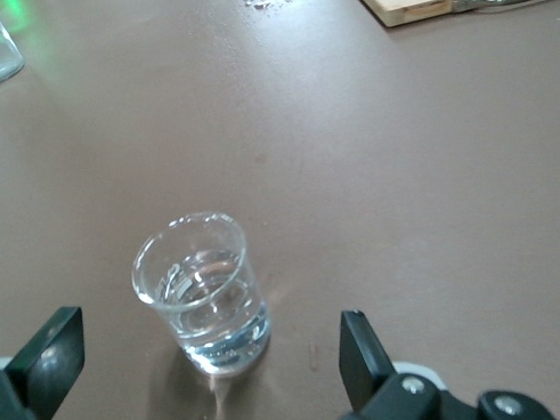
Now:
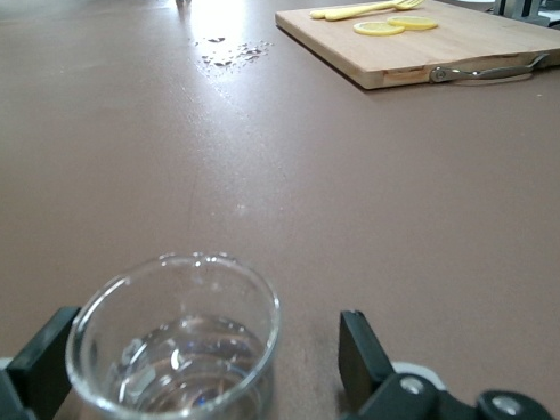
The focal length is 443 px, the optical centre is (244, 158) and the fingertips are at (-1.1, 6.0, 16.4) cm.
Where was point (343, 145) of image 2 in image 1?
[357, 92]
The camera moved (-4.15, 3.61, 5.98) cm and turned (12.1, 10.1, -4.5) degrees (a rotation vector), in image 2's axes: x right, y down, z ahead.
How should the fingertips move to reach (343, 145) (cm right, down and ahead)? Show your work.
In image 1: (357, 92)
Lens distortion: small
Corrected for the turn = (357, 92) rotated by (-12.1, -10.1, 4.5) degrees = (277, 192)
Parallax in x = 277 - 343 = -66 px
Pixels from centre = 277 - 244 = 33 px
Depth = (focal length · move right - pixels from centre · move ahead) / parallax = (443 · (-4.15) - 33 · 5.98) / (-66) = (-1838.45 - 197.34) / (-66) = -2035.79 / (-66) = 30.8 cm
Right of the camera = (x - centre x) · depth / focal length = (343 - 244) · 30.8 / 443 = 6.9 cm
Down from the camera = (y - centre y) · depth / focal length = (145 - 158) · 30.8 / 443 = -0.9 cm
From the fingertips = (right, down, depth) - fingertips = (6.9, -0.9, 30.8) - (-1.1, 6.0, 16.4) = (8.0, -6.9, 14.4) cm
Would the fingertips close on that exact spot? no
